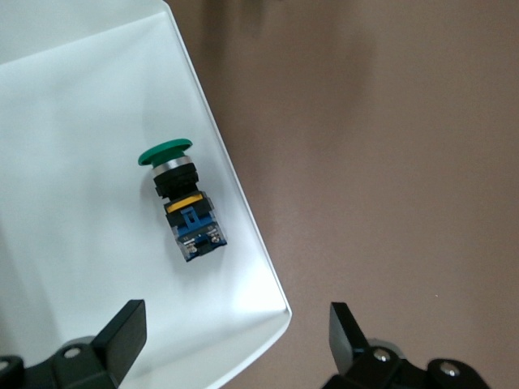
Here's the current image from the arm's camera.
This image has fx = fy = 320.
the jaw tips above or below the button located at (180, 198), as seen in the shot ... below
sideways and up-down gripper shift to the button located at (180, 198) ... left: 4.2 cm, up: 5.3 cm
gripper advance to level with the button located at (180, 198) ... 4.8 cm
